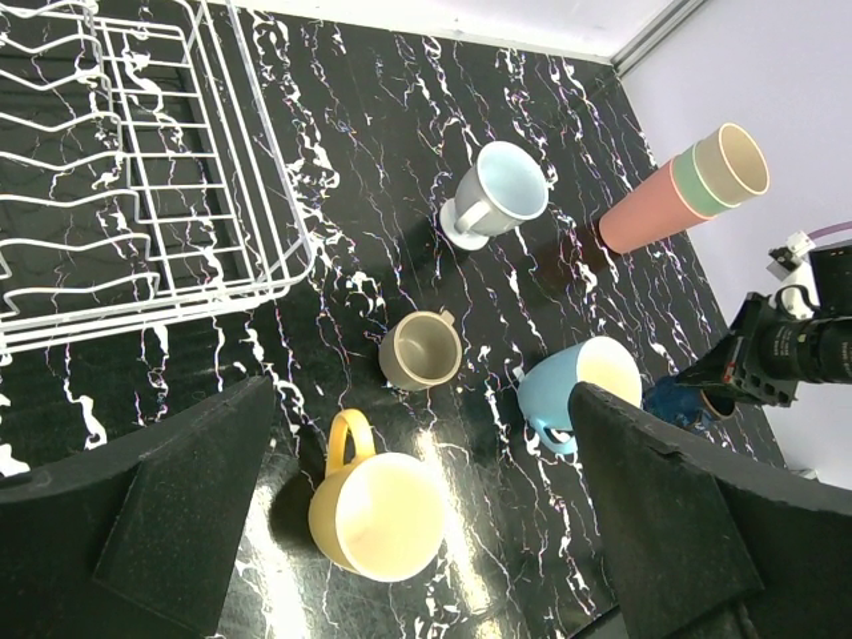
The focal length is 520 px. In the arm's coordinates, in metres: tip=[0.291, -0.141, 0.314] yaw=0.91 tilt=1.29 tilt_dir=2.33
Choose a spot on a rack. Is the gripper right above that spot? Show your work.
Rack: pixel (152, 209)
Where the gripper would land: (238, 480)
Gap right in the picture ≈ -0.102 m
Gap up in the picture ≈ 0.209 m
Picture right, in the arm's axes = (cos(yaw), sin(yaw)) = (cos(0.91), sin(0.91)) = (0.614, 0.790)
Picture up, in the arm's axes = (-sin(yaw), cos(yaw)) = (-0.790, 0.614)
Move = gap right × picture right + gap up × picture up = -0.102 × (0.614, 0.790) + 0.209 × (-0.790, 0.614) = (-0.228, 0.048) m
Goal = tip + move = (0.291, -0.141) + (-0.228, 0.048) = (0.063, -0.093) m
Distance to move = √((-0.228)² + 0.048²) = 0.233 m
Lined up (within 0.02 m)? 0.233 ≥ 0.02, so no
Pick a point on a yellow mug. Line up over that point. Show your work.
Yellow mug: pixel (377, 505)
Where the gripper would land: (238, 480)
Gap right in the picture ≈ 0.086 m
Gap up in the picture ≈ -0.017 m
Picture right, in the arm's axes = (cos(yaw), sin(yaw)) = (cos(0.91), sin(0.91)) = (0.614, 0.790)
Picture up, in the arm's axes = (-sin(yaw), cos(yaw)) = (-0.790, 0.614)
Move = gap right × picture right + gap up × picture up = 0.086 × (0.614, 0.790) + (-0.017) × (-0.790, 0.614) = (0.066, 0.058) m
Goal = tip + move = (0.291, -0.141) + (0.066, 0.058) = (0.357, -0.083) m
Distance to move = √(0.066² + 0.058²) = 0.088 m
Lined up to begin with (within 0.02 m)? 0.088 ≥ 0.02, so no
